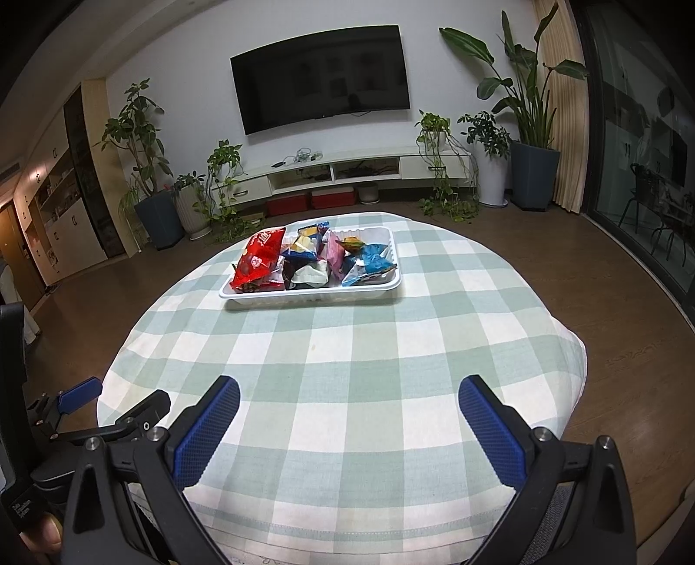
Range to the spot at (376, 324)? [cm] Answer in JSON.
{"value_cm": 33.9}
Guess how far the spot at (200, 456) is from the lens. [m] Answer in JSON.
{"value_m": 0.068}
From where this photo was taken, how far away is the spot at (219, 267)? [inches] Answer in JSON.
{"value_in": 20.5}
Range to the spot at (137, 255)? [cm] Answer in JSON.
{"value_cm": 224.1}
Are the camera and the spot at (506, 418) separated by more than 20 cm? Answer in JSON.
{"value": false}
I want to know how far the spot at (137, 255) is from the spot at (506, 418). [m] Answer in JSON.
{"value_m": 3.288}
